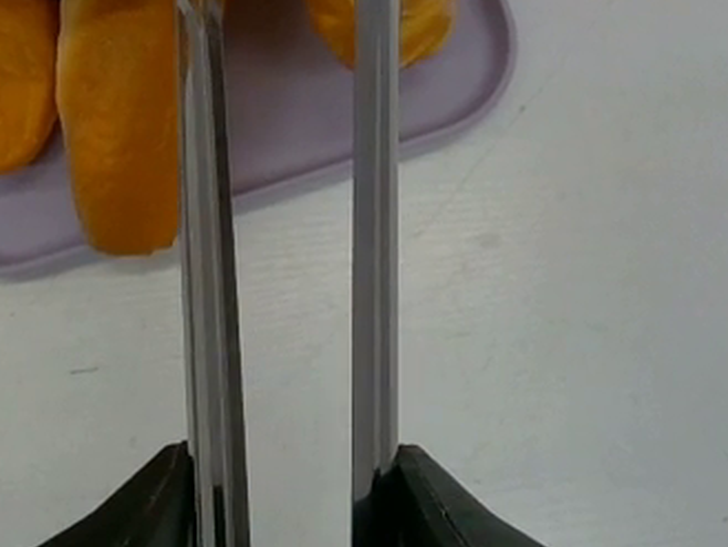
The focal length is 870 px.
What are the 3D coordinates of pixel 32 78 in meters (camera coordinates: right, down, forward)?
(-0.106, -0.062, 0.274)

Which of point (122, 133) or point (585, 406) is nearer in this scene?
point (122, 133)

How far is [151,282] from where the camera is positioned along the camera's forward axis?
0.30 metres

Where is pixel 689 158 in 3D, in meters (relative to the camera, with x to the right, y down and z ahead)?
(0.119, -0.042, 0.331)

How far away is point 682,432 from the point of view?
31.8 centimetres

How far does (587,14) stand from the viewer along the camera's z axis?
1.092ft

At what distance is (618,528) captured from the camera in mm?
311

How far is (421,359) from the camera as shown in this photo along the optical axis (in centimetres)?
31.0

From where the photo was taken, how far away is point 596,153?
12.87 inches

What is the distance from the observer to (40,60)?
27.5 centimetres

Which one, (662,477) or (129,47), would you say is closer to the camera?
(129,47)

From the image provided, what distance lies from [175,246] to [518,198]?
0.12 m

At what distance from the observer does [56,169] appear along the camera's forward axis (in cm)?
30.0

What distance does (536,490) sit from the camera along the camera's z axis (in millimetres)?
309

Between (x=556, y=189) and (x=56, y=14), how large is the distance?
0.18 m

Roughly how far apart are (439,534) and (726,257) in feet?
0.84

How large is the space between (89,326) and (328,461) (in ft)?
0.32

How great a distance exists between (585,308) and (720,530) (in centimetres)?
9.3

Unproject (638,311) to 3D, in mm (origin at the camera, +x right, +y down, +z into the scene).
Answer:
(99, 14, 322)

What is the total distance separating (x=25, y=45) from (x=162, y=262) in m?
0.08

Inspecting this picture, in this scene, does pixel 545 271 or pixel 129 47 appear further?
pixel 545 271
